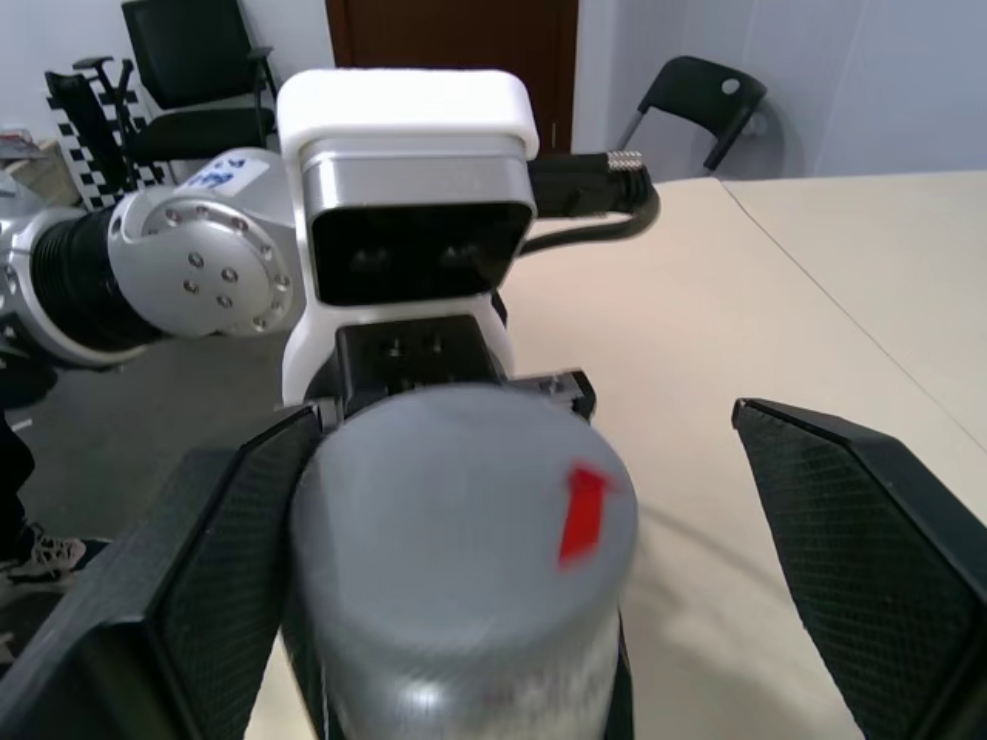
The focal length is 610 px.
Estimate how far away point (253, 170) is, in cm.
21.4
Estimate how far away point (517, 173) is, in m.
0.112
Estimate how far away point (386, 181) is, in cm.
10.5
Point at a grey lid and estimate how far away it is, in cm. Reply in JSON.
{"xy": [460, 532], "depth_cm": 7.5}
